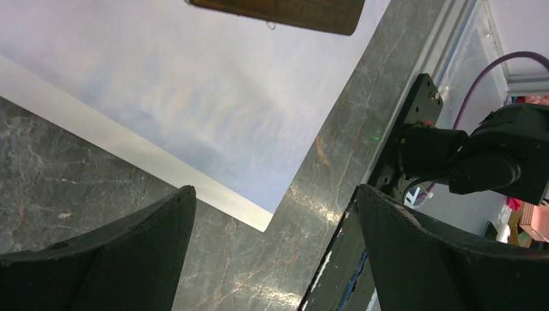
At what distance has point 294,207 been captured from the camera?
0.260m

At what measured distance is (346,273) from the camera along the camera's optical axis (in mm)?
321

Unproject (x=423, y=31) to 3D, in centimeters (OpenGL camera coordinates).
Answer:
(18.1, 15.7, -34.7)

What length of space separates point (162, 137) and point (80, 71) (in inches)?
2.14

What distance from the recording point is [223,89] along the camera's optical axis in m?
0.198

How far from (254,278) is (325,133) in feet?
0.482

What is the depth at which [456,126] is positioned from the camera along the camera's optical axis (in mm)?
412

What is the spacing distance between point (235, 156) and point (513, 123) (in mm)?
236

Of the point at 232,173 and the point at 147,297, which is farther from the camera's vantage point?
the point at 232,173

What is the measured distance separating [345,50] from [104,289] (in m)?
0.259

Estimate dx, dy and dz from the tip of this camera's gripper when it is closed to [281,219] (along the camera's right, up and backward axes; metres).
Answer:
(0.005, -0.038, -0.103)

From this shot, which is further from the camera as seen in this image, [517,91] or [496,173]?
[517,91]

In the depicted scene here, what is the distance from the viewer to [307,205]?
0.270 m

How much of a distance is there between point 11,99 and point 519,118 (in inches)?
13.89

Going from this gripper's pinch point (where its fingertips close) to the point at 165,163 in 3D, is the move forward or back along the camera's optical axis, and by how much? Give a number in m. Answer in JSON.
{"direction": "forward", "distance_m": 0.032}

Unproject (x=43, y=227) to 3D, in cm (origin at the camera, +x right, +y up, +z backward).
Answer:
(-12.9, -3.9, -15.2)

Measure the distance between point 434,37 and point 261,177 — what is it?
31.2cm

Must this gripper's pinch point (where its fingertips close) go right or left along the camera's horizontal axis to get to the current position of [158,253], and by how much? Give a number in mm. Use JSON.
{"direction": "left", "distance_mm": 42}

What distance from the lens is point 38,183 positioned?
0.148 m

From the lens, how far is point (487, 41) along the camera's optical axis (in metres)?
0.456

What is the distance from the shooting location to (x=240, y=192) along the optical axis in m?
0.217

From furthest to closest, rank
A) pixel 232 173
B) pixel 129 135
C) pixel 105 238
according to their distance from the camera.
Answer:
pixel 232 173, pixel 129 135, pixel 105 238

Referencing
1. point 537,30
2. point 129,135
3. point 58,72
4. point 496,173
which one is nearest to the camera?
point 58,72

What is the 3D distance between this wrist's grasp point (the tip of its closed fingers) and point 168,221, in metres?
0.058

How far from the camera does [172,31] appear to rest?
0.173m

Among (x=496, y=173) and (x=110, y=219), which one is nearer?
(x=110, y=219)

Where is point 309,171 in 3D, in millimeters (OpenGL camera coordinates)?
(29, -14, -265)
